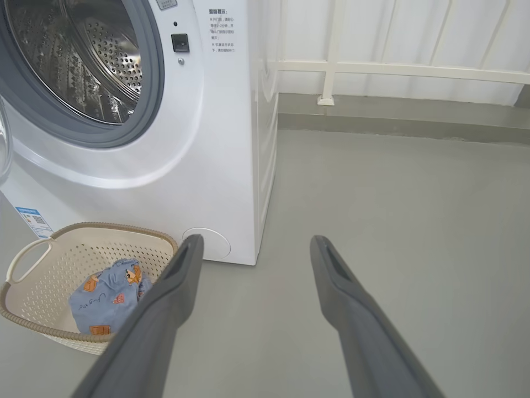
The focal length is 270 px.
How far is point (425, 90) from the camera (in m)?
1.23
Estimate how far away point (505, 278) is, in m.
0.60
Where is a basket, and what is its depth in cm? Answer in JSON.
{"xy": [88, 245], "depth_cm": 60.9}
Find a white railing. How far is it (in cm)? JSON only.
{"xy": [331, 67], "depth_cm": 112.9}
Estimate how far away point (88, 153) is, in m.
0.51
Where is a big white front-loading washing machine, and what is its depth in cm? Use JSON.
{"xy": [167, 97], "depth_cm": 41.1}
